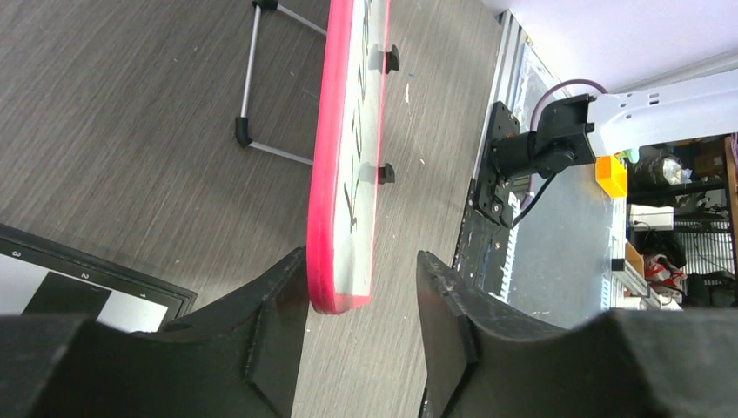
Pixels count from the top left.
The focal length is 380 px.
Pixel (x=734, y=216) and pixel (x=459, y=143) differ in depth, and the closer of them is pixel (x=459, y=143).
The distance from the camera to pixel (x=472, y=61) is 59.2 centimetres.
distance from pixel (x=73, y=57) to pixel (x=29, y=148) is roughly 7.1 centimetres
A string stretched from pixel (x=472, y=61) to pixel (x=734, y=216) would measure 253.7 centimetres.
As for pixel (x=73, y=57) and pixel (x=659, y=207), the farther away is pixel (x=659, y=207).
